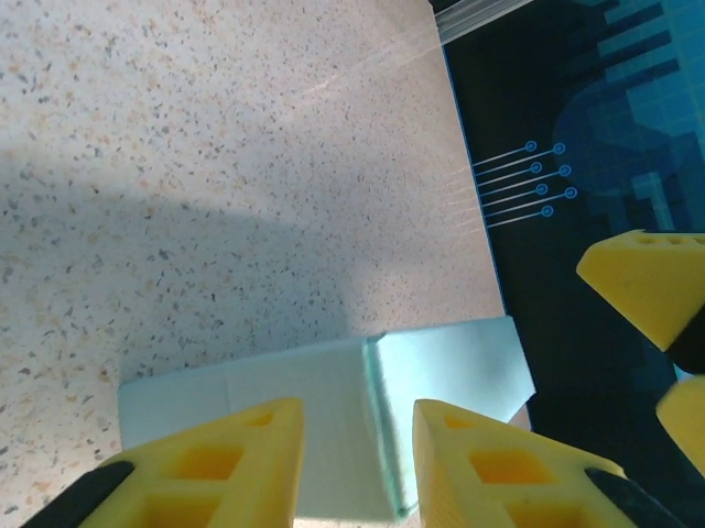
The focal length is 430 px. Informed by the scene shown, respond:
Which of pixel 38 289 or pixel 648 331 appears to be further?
pixel 648 331

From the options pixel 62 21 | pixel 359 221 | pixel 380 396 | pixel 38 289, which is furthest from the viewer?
pixel 359 221

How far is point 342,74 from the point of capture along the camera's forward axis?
0.36 meters

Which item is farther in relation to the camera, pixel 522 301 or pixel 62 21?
pixel 522 301

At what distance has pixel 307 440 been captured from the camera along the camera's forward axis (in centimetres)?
10.1

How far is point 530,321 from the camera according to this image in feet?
2.26

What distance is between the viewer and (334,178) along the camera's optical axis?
1.007ft

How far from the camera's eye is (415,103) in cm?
51.2

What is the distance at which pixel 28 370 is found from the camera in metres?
0.13

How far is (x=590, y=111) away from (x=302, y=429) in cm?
72.6

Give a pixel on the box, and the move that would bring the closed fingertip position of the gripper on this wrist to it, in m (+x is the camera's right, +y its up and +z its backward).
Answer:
[331,396], offset (-0.006, 0.003, -0.007)

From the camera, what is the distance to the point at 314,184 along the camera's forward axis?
28.4 cm

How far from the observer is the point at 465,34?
74.9 centimetres

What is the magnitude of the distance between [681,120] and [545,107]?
18.2 centimetres

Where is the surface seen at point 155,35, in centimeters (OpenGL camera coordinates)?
(-9.1, 10.6, -19.7)

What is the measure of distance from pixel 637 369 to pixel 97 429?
0.70 meters

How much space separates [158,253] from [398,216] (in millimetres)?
252

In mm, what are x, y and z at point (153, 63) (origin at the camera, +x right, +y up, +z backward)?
(-90, 91, -192)
